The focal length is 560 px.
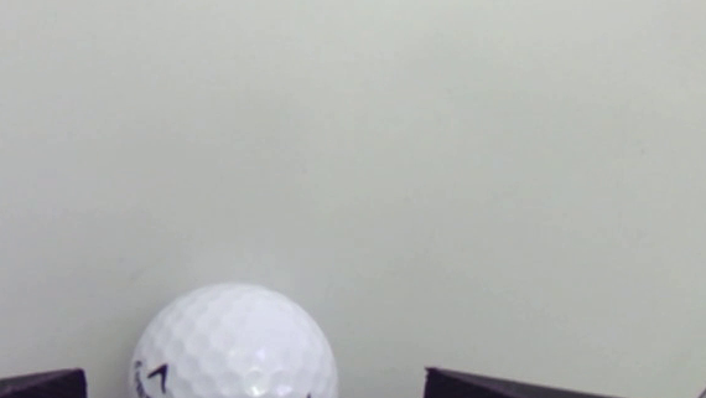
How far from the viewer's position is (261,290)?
110 mm

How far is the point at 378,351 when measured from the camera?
13.8 centimetres

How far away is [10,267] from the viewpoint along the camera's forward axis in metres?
0.120

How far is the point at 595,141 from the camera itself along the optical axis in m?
0.143

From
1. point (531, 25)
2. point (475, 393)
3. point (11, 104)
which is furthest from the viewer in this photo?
point (531, 25)

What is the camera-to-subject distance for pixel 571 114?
141 millimetres

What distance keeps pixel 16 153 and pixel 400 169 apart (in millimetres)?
93

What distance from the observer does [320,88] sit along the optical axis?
12.9 cm

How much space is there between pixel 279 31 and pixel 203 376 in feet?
0.257

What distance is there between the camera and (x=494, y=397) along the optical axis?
0.289ft

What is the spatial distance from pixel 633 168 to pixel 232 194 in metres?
0.110

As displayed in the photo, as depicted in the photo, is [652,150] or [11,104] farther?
[652,150]

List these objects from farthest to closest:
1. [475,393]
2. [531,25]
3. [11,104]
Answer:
1. [531,25]
2. [11,104]
3. [475,393]

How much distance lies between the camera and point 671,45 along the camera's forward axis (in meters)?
0.146

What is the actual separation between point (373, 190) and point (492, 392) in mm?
59

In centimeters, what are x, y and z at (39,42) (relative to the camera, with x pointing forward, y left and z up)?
(11.6, 7.3, 3.9)

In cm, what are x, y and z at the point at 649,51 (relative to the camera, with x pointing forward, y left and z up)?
(14.4, -8.8, 4.3)

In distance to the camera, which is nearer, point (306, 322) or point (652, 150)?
point (306, 322)

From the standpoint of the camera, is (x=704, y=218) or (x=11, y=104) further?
(x=704, y=218)

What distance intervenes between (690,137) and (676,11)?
3.7cm

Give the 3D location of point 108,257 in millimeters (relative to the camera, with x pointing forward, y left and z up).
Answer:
(124, 58, -14)

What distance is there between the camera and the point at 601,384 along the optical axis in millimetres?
151

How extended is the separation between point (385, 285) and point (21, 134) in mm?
96
